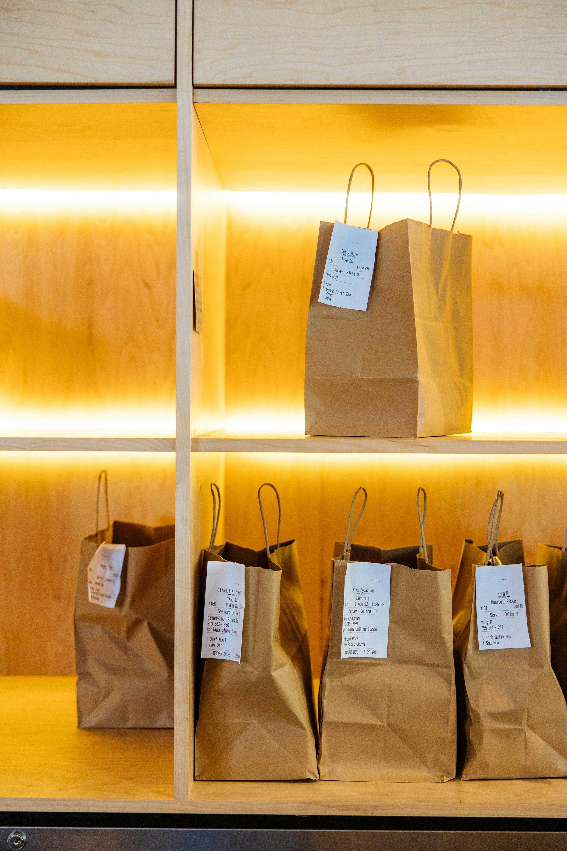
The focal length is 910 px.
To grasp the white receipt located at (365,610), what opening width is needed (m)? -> 0.07 meters
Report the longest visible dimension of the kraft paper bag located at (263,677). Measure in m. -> 0.45 meters
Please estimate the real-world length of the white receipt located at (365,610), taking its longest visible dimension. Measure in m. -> 0.15 meters
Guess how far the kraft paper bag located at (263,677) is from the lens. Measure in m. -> 1.40 meters
